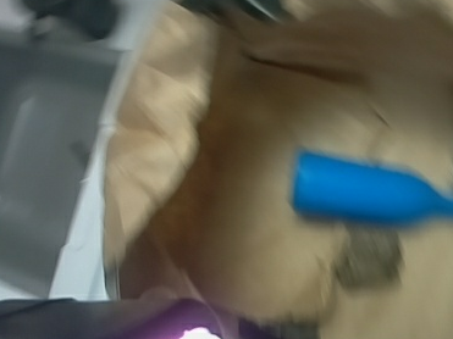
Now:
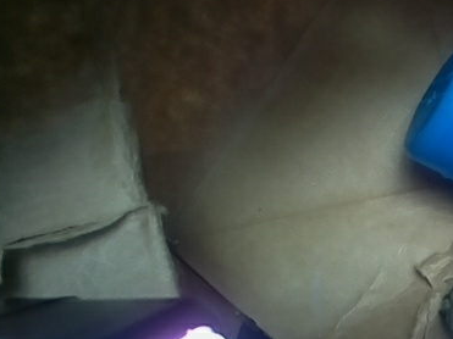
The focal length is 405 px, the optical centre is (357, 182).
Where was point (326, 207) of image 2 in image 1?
[263, 243]
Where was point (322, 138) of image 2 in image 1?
[250, 207]
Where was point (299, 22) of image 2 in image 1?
[219, 149]
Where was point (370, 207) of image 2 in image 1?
[285, 236]
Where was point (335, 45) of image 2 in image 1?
[242, 156]
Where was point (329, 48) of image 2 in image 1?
[239, 158]
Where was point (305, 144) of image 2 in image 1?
[242, 213]
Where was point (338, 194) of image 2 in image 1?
[267, 234]
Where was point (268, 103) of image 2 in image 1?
[215, 197]
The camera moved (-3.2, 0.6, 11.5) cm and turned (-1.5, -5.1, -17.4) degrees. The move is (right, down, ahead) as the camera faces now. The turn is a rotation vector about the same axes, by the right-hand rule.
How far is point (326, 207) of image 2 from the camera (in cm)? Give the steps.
Match in image 1: (263, 243)
Lens distortion: small
Corrected for the turn = (263, 243) rotated by (1.5, 5.1, 17.4) degrees = (288, 206)
Parallax in x = 288 - 326 = -38 px
Pixels from centre = 288 - 357 = -69 px
Depth = (focal length * move right - pixels from centre * move ahead) / parallax = (405 * (-3.2) - (-69) * 11.5) / (-38) = (-1296 - (-793.5)) / (-38) = -502.5 / (-38) = 13.2 cm
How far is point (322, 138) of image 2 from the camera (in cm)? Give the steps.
Match in image 1: (250, 207)
Lens distortion: small
Corrected for the turn = (250, 207) rotated by (1.5, 5.1, 17.4) degrees = (286, 169)
Parallax in x = 286 - 322 = -36 px
Pixels from centre = 286 - 357 = -71 px
Depth = (focal length * move right - pixels from centre * move ahead) / parallax = (405 * (-3.2) - (-71) * 11.5) / (-36) = (-1296 - (-816.5)) / (-36) = -479.5 / (-36) = 13.3 cm
